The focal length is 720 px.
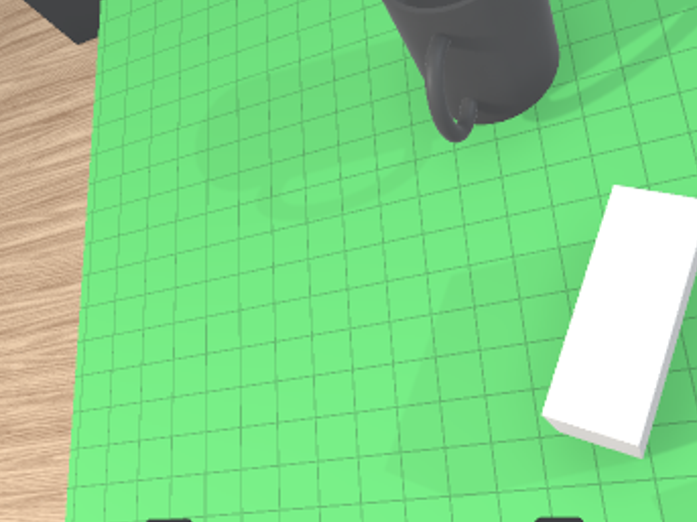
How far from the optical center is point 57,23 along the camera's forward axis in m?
1.773

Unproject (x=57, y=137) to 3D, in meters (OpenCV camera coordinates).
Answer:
(-0.711, -0.302, 1.771)

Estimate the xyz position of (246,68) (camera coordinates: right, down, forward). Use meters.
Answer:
(-0.077, -0.145, 0.550)

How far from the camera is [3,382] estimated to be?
5.180ft

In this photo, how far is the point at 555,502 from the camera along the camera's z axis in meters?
0.367

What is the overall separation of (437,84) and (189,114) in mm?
250

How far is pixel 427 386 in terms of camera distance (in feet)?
1.357

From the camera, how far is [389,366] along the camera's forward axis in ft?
1.401

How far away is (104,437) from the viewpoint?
48.9 cm

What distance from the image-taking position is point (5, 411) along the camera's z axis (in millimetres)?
1549

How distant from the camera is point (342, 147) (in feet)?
1.614
